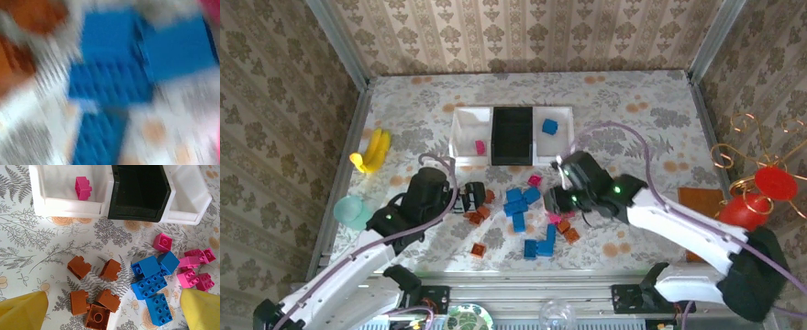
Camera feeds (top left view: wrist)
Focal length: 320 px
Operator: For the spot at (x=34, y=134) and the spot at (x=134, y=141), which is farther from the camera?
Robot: the spot at (x=34, y=134)
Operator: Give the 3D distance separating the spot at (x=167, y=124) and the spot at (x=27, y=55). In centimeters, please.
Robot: The distance is about 13.3 cm.
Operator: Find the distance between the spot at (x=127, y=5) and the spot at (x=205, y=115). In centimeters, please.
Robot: Somewhere around 10.2 cm.
